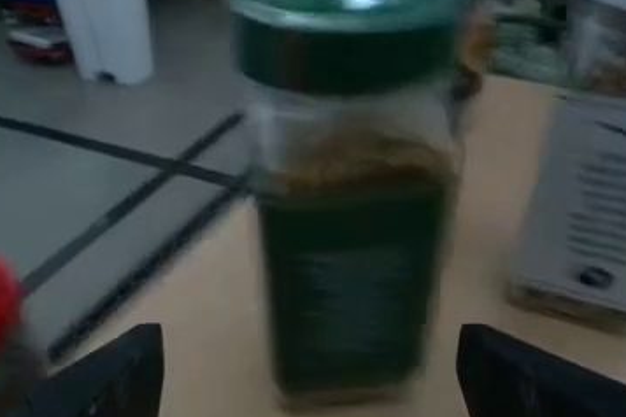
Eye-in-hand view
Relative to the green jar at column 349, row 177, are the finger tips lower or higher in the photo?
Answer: lower
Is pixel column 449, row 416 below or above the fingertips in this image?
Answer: below
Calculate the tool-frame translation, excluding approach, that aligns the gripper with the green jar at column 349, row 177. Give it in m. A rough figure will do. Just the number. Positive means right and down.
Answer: (0.01, -0.03)
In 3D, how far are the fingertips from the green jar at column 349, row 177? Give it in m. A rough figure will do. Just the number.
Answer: 0.03
